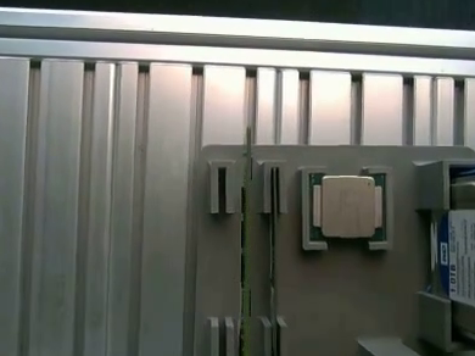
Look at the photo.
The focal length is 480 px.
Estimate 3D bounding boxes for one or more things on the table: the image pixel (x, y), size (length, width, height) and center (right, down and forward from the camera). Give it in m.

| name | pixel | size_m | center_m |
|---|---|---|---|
| gray plastic holder | [272, 172] | [0.035, 0.018, 0.035] | [0.023, 0.007, 0.339] |
| gray plastic holder | [434, 311] | [0.034, 0.012, 0.046] | [0.137, 0.098, 0.335] |
| gray plastic holder | [222, 199] | [0.035, 0.017, 0.030] | [-0.011, 0.007, 0.339] |

